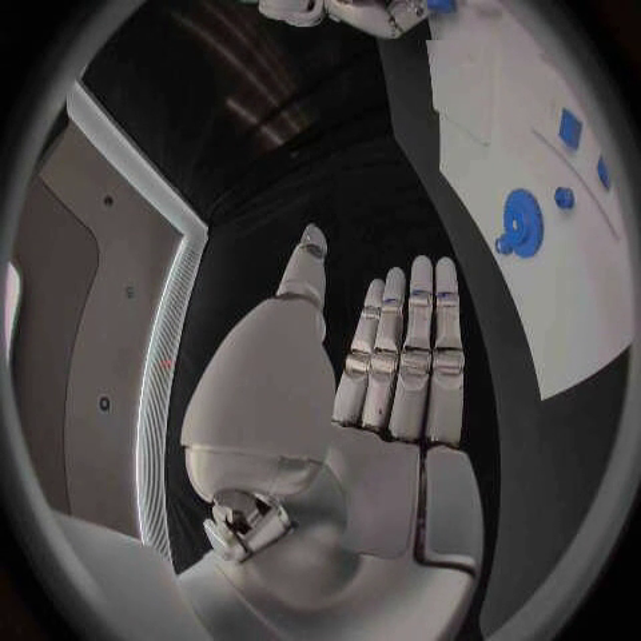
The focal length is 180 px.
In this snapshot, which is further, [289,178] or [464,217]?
[289,178]

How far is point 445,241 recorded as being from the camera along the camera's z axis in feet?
2.105

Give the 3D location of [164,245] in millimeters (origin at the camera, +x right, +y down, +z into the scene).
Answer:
(-1336, -513, 1141)

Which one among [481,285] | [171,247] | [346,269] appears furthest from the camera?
[171,247]

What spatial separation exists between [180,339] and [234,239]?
32.22 inches

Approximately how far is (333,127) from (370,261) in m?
0.826

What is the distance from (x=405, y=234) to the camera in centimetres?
73.0

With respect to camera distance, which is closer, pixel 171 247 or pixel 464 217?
pixel 464 217

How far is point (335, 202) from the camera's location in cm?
94.6

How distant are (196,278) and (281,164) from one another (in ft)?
3.536

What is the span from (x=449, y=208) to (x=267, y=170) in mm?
1334

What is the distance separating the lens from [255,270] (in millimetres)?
1056

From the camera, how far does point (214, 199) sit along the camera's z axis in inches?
51.72

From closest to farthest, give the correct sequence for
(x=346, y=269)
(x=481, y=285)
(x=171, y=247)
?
(x=481, y=285) → (x=346, y=269) → (x=171, y=247)

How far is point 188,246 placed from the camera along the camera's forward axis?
4.434ft

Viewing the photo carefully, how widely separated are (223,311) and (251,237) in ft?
1.532

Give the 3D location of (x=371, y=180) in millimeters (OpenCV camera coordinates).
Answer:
(283, -634, 886)

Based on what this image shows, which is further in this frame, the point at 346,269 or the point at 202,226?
the point at 202,226

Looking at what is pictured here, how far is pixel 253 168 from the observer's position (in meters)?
1.143

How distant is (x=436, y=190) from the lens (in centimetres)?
31.5

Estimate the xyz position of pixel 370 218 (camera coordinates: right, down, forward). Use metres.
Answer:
(0.241, -0.407, 0.826)

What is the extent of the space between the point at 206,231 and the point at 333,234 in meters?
1.420

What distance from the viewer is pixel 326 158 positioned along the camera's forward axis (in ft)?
3.624
